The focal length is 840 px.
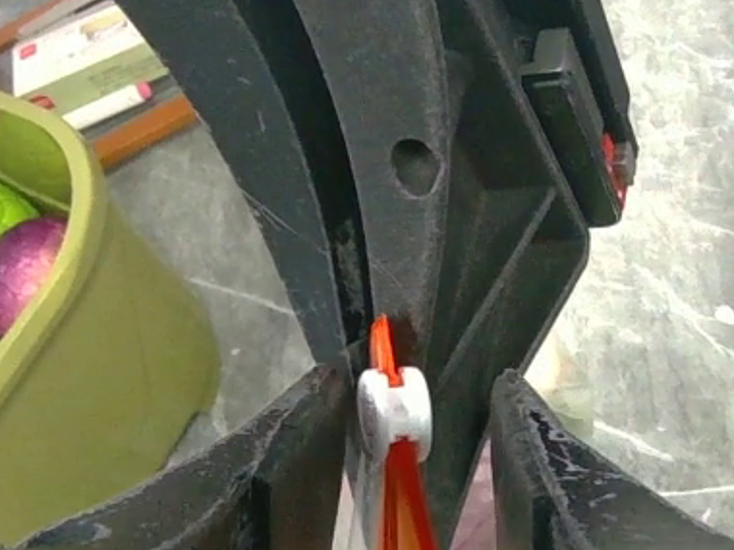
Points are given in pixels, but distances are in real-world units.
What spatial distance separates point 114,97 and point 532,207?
483mm

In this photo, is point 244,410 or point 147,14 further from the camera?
point 244,410

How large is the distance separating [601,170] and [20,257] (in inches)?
14.43

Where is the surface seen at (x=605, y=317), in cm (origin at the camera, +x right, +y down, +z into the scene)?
(12.6, 2.2, 43.1)

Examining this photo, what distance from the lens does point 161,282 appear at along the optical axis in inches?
16.56

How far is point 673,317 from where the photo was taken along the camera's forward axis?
41.9 centimetres

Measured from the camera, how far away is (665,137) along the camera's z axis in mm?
471

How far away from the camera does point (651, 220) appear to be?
448 millimetres

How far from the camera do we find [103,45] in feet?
1.897

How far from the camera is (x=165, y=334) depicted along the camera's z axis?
42.1cm

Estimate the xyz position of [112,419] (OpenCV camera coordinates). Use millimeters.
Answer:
(-117, 68, 402)

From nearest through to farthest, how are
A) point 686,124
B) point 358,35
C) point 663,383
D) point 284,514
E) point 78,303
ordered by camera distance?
point 284,514 < point 358,35 < point 78,303 < point 663,383 < point 686,124

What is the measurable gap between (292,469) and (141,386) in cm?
33.3

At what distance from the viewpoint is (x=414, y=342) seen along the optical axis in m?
0.144

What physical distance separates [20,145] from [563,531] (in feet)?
1.362

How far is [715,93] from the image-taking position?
1.556 feet

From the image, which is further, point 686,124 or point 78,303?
point 686,124

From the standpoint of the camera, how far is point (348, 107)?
13.3cm

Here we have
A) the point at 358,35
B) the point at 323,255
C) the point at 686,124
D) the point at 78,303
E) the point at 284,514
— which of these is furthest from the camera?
the point at 686,124

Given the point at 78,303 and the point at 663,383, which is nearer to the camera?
the point at 78,303

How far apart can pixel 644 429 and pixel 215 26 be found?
0.329m

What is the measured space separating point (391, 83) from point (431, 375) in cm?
5.2

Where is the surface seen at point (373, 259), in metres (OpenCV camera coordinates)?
(0.002, -0.003, 0.144)
